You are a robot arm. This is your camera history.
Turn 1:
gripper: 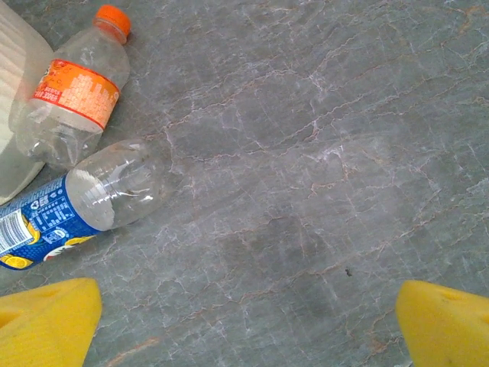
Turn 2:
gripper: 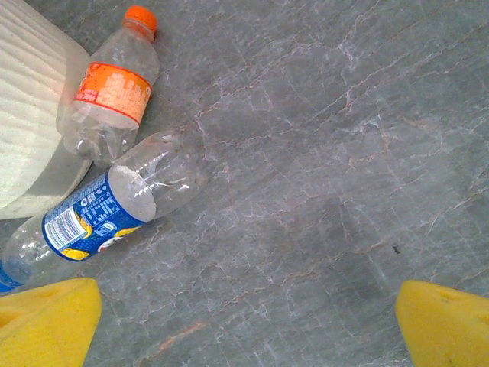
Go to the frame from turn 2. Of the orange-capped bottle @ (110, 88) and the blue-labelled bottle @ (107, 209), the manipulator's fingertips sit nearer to the blue-labelled bottle.
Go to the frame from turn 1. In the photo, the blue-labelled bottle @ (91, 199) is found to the left of the gripper.
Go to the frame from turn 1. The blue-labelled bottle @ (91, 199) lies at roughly 229 mm from the camera.
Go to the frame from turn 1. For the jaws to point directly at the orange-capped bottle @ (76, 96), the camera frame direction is up.
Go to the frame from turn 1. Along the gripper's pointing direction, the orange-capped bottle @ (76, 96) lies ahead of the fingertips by 182 mm.
